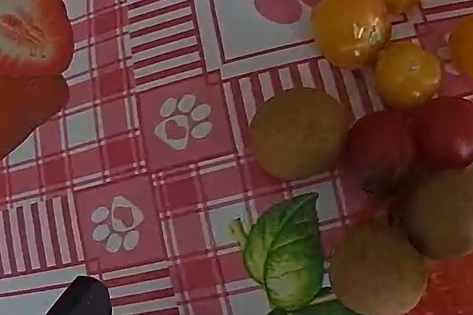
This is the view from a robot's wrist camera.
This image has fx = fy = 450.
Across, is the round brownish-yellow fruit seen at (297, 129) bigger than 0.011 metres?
Yes.
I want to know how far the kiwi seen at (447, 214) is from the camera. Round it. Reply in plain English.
The z-distance from the camera to the kiwi seen at (447, 214) is 0.11 metres.
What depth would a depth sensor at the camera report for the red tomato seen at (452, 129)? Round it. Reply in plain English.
The red tomato seen at (452, 129) lies at roughly 0.12 metres from the camera.
